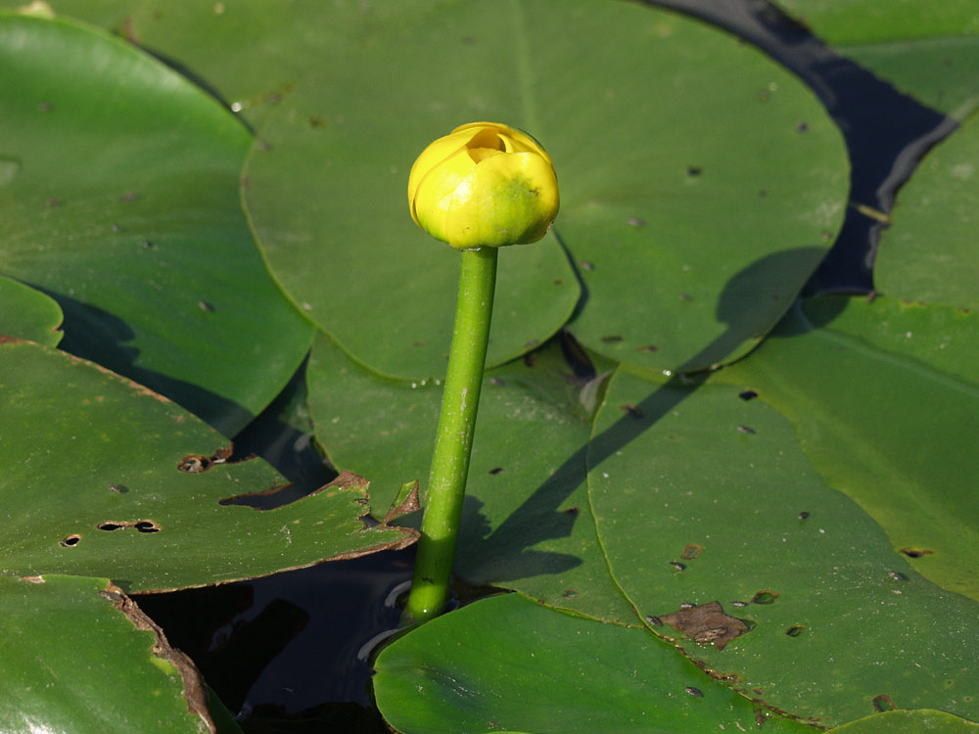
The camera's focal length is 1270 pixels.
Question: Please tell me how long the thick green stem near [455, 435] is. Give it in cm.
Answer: 10.2 centimeters.

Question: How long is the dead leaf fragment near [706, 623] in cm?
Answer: 2.5 centimeters.

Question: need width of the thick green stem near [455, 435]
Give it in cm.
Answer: 0.9 centimeters.

